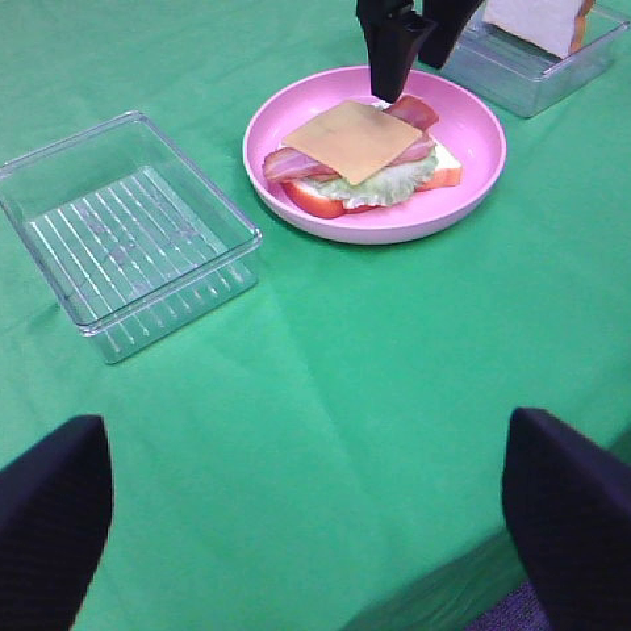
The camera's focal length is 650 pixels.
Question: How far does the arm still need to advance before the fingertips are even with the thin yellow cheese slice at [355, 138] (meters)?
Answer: ~0.417 meters

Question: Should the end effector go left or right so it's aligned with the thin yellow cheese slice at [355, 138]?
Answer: right

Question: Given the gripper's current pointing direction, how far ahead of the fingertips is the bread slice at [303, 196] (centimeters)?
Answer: ~39.3 centimeters

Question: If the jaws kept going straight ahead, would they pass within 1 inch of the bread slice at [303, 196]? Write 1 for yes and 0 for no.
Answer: 0

